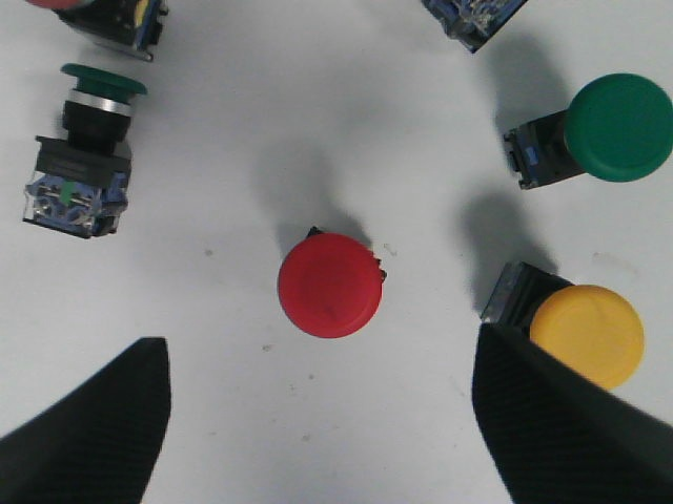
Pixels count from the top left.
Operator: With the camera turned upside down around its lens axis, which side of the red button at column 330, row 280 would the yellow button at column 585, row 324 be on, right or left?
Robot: Left
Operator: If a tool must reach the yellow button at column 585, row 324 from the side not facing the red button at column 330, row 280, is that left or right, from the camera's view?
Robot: Right
